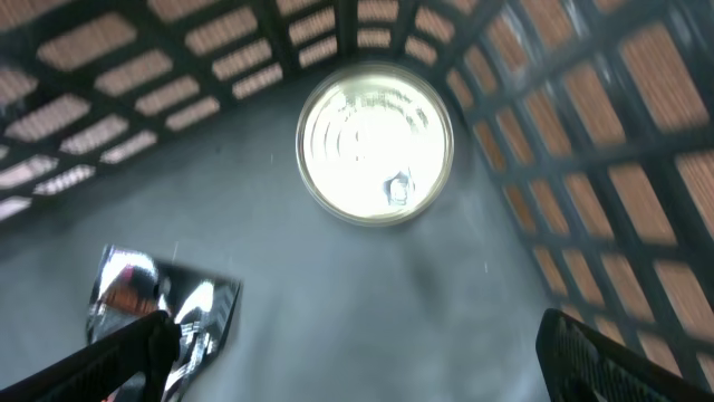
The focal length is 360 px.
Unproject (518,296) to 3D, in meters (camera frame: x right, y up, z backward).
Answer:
(0.094, -0.055, -0.210)

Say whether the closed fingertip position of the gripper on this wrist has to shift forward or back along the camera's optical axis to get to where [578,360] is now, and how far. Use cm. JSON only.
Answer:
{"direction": "back", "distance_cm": 1.8}

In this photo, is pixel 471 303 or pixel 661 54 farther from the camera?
pixel 471 303

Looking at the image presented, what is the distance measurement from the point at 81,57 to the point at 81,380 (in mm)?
102

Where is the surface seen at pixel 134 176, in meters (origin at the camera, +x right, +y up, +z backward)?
(-0.124, 0.014, -0.200)

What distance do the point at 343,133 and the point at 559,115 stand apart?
4.12 inches

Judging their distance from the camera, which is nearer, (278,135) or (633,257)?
(633,257)

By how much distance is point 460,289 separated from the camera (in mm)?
209

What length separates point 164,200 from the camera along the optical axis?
0.20 metres

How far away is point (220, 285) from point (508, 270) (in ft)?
0.54

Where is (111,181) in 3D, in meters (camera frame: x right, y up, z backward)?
(-0.137, 0.011, -0.199)

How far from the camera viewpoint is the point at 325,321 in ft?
0.68

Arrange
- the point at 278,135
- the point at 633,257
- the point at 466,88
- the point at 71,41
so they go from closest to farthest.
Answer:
the point at 71,41 < the point at 633,257 < the point at 466,88 < the point at 278,135

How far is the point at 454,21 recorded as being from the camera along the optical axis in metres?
0.15

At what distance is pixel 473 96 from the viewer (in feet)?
0.58

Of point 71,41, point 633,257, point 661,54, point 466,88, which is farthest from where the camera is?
point 466,88

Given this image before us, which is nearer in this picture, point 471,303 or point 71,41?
point 71,41

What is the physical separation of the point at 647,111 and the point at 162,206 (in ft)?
0.72

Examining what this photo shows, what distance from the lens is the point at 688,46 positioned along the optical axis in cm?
8.3

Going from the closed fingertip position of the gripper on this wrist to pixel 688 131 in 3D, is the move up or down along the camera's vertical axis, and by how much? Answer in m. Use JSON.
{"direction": "up", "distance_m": 0.052}

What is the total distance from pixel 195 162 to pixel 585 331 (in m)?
0.19

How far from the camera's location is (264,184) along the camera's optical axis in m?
0.20

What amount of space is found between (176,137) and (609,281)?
22.0cm

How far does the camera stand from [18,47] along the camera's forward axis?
0.10m

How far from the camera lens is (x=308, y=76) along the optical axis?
19.7cm

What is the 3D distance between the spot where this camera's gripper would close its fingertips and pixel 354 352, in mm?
122

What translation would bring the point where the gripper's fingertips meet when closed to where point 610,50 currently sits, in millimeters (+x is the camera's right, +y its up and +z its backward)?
(72, 76, -5)
